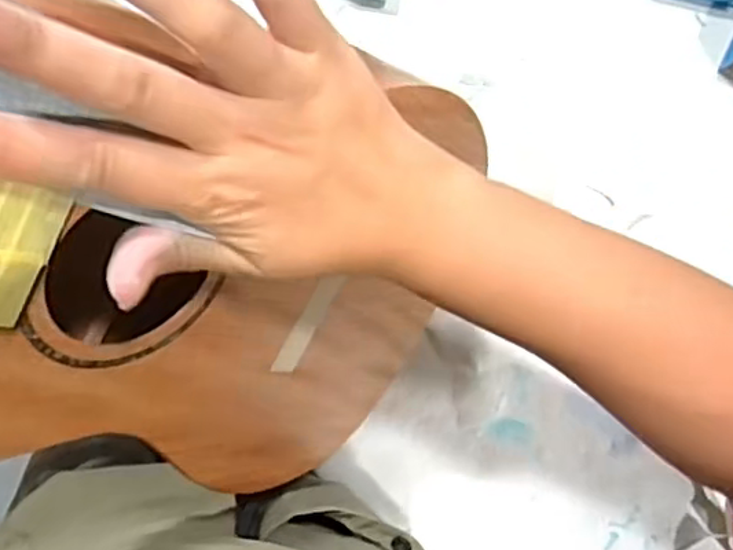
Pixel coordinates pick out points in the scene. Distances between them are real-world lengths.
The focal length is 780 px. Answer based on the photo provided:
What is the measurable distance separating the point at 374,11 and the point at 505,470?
287mm

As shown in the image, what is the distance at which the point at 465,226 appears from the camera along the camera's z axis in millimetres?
270

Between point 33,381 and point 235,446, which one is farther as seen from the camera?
point 235,446

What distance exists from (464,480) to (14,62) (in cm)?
34.9

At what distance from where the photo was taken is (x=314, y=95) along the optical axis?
0.25m

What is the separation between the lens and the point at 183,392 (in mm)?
310

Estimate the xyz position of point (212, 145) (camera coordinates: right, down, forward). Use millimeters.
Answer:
(-45, -38, 234)

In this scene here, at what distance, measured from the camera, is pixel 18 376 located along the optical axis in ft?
0.84

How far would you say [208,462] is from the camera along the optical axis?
1.132 ft

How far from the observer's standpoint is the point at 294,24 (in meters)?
0.24

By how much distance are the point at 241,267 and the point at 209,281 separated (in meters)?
0.03

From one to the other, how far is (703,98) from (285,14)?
13.73 inches

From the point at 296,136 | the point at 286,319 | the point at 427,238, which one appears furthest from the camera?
the point at 286,319

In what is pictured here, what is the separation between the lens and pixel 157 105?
8.53 inches

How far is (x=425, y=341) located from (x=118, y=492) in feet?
0.88

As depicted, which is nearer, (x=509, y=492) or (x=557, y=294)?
(x=557, y=294)

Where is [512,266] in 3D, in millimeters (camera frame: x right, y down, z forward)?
(52, -3, 272)

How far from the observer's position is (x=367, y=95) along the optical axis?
0.26m

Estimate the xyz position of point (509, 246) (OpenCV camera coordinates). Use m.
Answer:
(0.051, -0.010, 0.271)

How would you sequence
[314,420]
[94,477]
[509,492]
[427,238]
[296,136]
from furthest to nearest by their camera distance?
[94,477]
[509,492]
[314,420]
[427,238]
[296,136]

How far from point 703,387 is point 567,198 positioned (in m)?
0.22

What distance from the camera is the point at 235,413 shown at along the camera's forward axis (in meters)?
0.34

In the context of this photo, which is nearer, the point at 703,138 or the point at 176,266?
the point at 176,266
